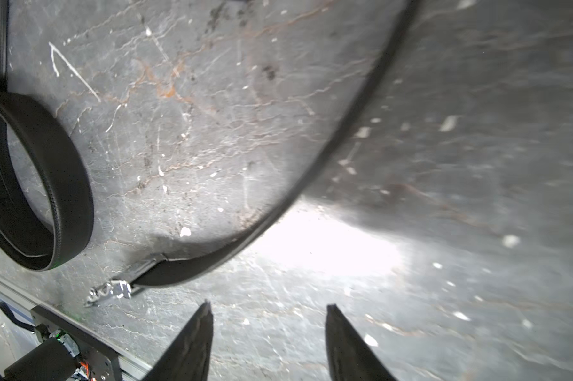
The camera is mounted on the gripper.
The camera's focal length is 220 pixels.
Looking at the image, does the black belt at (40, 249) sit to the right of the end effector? no
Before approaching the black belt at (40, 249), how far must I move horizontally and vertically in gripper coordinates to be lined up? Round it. left 11 inches / down 3 inches
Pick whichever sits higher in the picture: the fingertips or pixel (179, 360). the fingertips
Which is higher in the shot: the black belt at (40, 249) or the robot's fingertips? the black belt at (40, 249)
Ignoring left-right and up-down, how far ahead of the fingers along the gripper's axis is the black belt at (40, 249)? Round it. 5 inches
